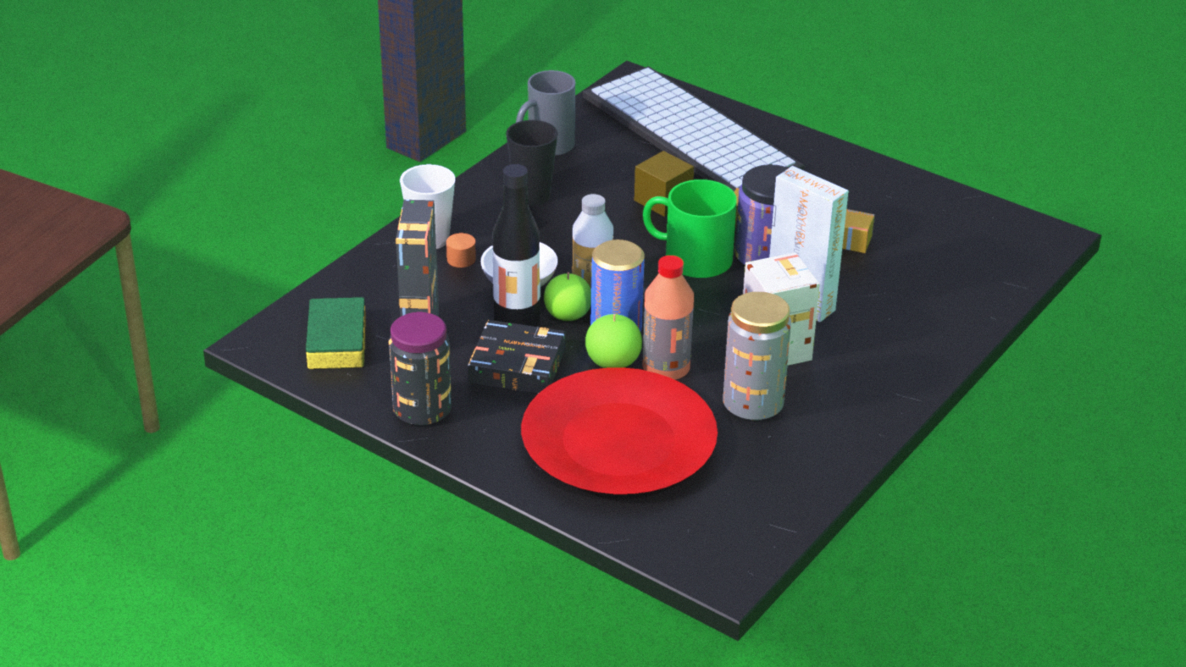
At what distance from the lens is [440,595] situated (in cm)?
329.3

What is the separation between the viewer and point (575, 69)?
468.7 cm

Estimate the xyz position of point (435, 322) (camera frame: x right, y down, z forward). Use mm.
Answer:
(-189, -13, 2373)

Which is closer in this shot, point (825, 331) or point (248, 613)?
point (825, 331)

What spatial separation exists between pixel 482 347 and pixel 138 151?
2.11m

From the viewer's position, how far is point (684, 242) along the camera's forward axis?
8.678 feet

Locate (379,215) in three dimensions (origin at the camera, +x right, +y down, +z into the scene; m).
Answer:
(-0.451, -0.249, 4.187)

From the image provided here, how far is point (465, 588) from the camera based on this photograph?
10.846 feet

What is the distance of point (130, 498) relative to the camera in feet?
11.39

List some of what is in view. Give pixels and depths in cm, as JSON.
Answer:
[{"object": "cylinder", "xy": [461, 250], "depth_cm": 266.7}, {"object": "cup", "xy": [534, 155], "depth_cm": 274.6}]

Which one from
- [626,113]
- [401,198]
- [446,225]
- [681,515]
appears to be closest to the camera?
[681,515]

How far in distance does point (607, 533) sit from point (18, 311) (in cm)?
130.4

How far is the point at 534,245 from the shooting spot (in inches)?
98.36

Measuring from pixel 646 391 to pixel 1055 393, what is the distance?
1515mm

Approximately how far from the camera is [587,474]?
2338 mm

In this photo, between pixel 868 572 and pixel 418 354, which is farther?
pixel 868 572

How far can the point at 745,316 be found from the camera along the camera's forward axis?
235.6cm

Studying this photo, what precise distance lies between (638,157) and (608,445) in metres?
0.66
